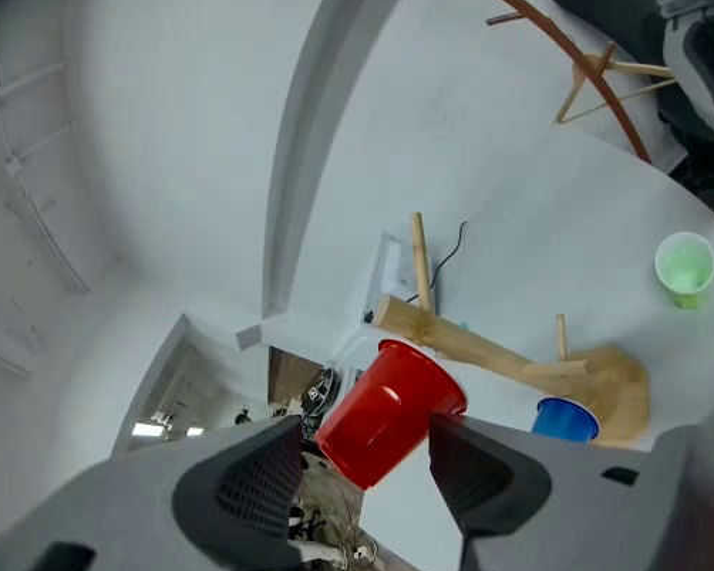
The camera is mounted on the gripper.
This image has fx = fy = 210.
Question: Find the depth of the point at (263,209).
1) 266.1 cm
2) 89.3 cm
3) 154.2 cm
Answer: 2

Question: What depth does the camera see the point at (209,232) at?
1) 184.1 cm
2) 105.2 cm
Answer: 2

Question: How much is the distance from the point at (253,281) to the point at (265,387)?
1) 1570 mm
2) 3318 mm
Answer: 2

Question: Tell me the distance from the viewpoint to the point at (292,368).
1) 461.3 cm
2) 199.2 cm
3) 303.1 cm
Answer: 3

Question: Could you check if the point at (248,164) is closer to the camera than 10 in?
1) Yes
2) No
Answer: 2

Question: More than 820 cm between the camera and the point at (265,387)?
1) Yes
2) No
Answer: 2

